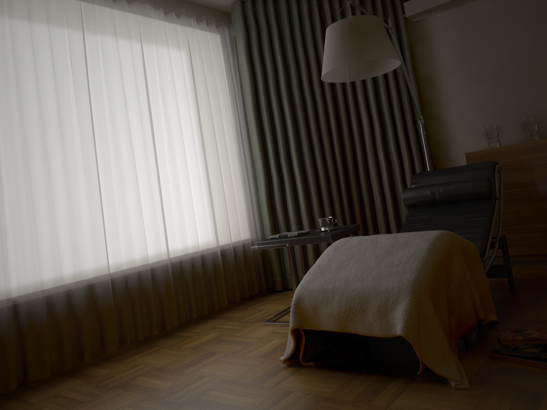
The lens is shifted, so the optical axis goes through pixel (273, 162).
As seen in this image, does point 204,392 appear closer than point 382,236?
Yes

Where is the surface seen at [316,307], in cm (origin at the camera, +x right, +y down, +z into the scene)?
(19, 63, 206)

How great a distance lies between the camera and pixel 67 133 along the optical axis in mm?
2774

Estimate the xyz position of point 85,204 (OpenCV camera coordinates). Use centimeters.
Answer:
(-112, 25, 281)

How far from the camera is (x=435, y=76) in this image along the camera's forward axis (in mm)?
4244

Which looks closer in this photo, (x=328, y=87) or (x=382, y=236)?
(x=382, y=236)

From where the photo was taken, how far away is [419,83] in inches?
171

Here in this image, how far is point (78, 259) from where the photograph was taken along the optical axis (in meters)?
2.67

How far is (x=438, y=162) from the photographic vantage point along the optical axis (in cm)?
426

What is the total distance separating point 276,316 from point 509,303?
138 cm

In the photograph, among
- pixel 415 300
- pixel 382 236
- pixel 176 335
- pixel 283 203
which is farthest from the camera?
pixel 283 203

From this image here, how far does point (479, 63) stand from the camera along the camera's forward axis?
401 centimetres

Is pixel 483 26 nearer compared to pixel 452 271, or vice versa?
pixel 452 271

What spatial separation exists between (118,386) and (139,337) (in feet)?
2.10

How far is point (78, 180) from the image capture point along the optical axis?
2.80 m

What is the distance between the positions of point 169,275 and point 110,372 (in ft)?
2.51

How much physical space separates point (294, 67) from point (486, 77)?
63.9 inches

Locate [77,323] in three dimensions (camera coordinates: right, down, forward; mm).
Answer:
(-1097, 901, 2636)

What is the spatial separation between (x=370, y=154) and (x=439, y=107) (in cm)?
79

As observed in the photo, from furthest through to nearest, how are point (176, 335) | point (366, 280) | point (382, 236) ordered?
point (176, 335) → point (382, 236) → point (366, 280)

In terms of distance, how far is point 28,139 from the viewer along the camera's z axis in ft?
8.54

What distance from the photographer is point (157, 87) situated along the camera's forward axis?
3345 mm

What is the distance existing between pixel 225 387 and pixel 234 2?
3.07 metres
